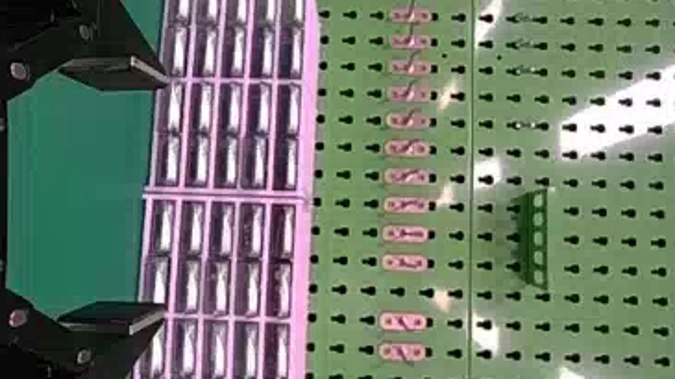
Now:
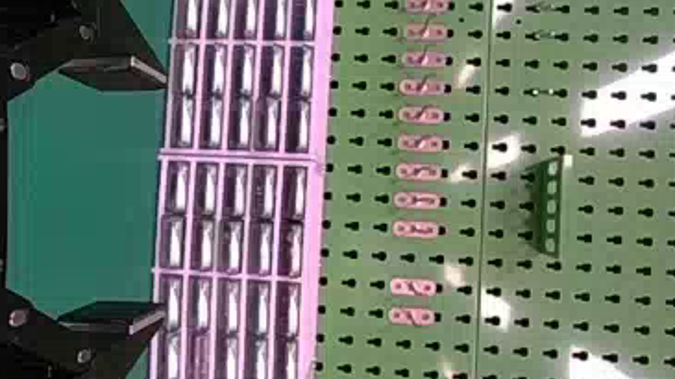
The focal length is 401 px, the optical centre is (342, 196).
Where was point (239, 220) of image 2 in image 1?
[226, 260]
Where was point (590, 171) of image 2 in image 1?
[574, 201]
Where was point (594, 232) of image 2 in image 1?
[580, 262]
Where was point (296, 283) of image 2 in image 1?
[285, 324]
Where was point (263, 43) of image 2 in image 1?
[250, 81]
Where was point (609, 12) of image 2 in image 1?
[585, 48]
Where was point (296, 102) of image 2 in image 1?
[284, 140]
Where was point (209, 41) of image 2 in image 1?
[196, 79]
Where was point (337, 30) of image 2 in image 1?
[323, 65]
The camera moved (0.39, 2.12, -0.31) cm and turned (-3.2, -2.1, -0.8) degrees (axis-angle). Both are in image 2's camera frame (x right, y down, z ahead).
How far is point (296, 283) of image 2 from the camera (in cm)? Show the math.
Match in image 1: (285, 324)
Lens distortion: small
Without the rotation = (285, 324) rotated by (3.2, 2.1, 0.8) degrees = (299, 299)
Parallax in y = 299 - 283 = 16 px
Pixels from centre = 299 - 196 = 103 px
Depth = (focal length * move down - pixels from centre * move ahead) / parallax = (401 * 2.12 - 103 * (-0.31)) / 16 = (850.12 - (-31.93)) / 16 = 882.05 / 16 = 55.1 cm
